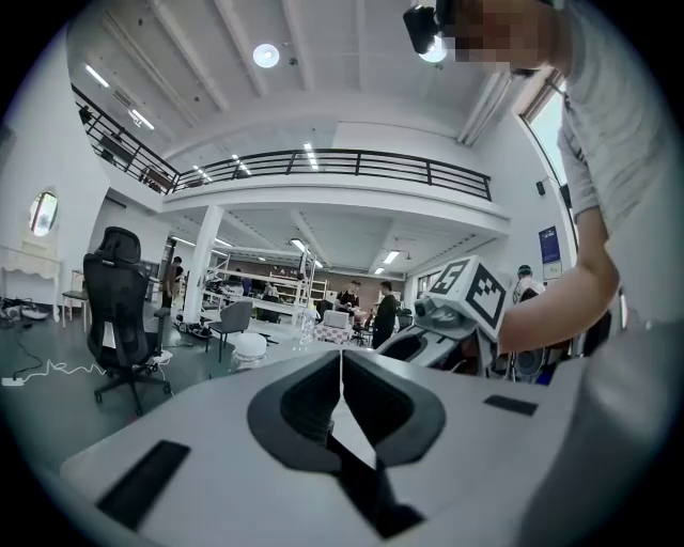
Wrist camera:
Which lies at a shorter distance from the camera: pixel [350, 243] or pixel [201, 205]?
Pixel [201, 205]
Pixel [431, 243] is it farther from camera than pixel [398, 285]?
No
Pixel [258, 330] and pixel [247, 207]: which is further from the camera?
Pixel [247, 207]
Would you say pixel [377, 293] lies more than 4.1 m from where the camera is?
Yes
